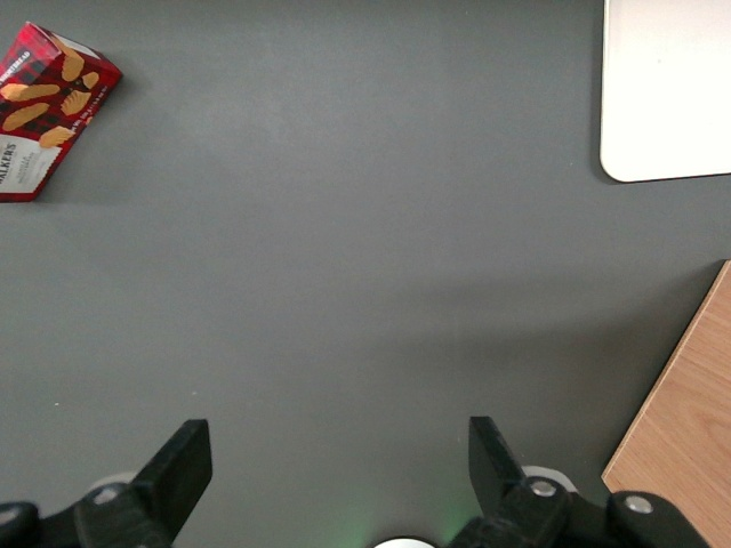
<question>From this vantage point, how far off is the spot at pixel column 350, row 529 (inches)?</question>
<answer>Roughly 27.0 in from the viewpoint.</answer>
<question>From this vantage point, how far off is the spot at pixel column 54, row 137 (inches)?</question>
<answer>Roughly 21.1 in from the viewpoint.</answer>
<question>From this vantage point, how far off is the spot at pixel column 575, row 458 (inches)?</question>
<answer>Roughly 25.2 in from the viewpoint.</answer>
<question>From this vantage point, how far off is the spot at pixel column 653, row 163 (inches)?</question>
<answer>Roughly 21.2 in from the viewpoint.</answer>
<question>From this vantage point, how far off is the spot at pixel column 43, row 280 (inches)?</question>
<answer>Roughly 23.9 in from the viewpoint.</answer>
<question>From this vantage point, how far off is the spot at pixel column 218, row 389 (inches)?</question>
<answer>Roughly 25.1 in from the viewpoint.</answer>
